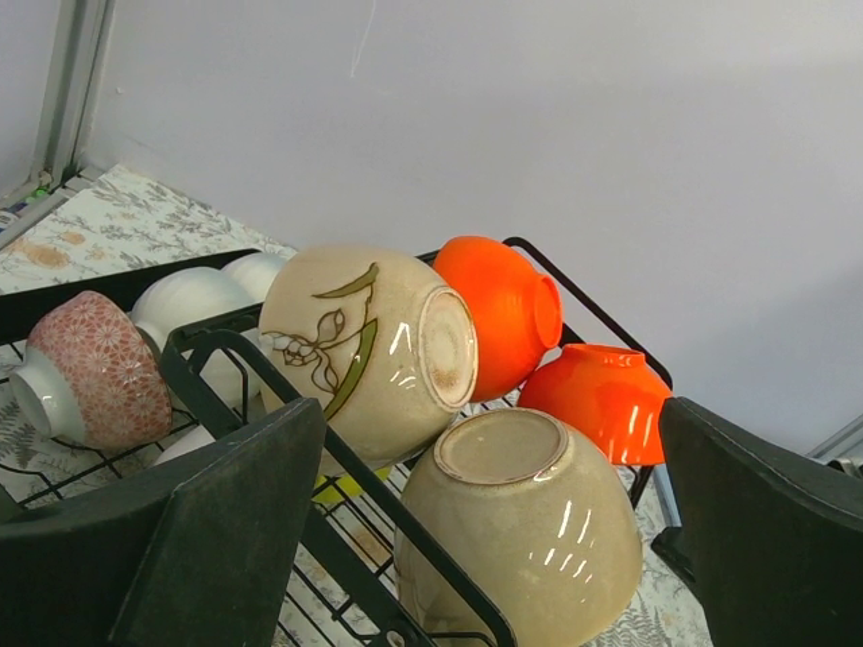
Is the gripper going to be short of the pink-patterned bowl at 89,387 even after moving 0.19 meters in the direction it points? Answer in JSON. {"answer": false}
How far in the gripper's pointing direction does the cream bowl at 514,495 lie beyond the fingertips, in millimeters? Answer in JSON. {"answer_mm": 12}
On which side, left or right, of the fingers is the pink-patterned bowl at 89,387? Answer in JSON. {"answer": "left"}
